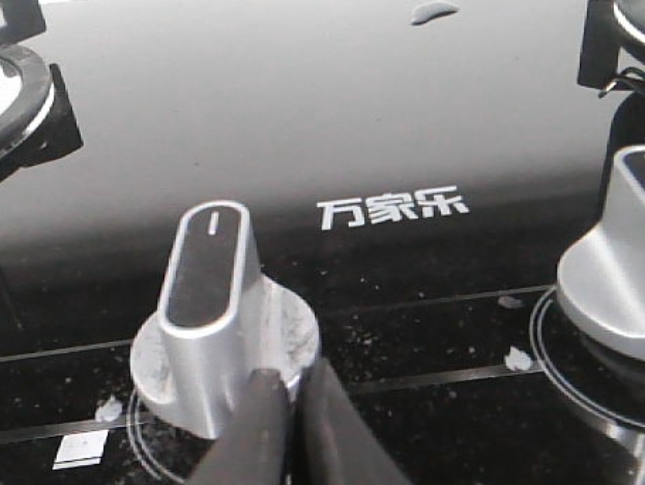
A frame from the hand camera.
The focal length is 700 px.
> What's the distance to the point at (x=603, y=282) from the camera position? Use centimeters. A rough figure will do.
16
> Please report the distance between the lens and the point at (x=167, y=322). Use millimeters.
128
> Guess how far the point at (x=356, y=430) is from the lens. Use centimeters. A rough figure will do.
9
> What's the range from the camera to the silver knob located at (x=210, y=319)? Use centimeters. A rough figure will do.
13
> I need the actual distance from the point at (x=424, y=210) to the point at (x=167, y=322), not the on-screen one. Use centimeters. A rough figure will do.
11
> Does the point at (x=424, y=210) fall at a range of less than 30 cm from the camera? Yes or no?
Yes.
